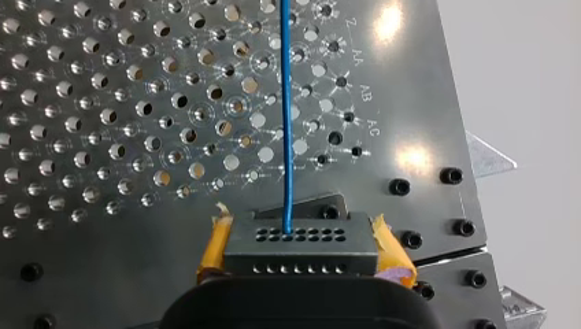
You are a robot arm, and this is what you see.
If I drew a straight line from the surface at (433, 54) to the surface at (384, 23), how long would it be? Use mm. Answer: 32
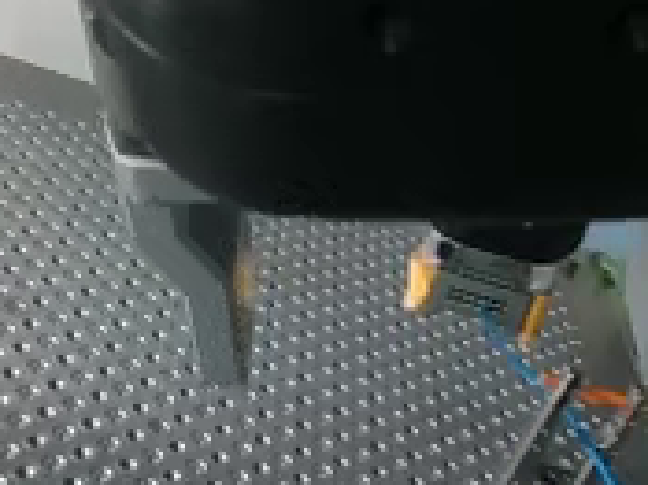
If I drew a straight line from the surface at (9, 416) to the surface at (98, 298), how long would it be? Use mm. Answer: 107
